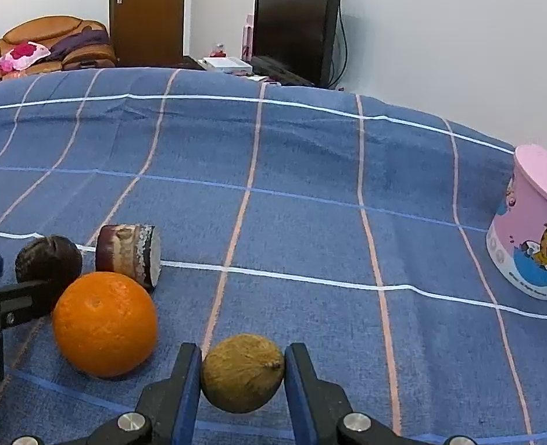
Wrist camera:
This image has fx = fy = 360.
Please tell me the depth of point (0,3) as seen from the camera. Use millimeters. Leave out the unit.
2489

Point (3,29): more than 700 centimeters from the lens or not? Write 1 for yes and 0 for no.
0

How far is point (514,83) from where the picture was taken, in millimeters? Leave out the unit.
787

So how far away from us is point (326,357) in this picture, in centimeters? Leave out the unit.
15.8

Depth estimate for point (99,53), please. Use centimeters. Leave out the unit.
265.6

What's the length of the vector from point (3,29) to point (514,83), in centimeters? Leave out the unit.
441.5

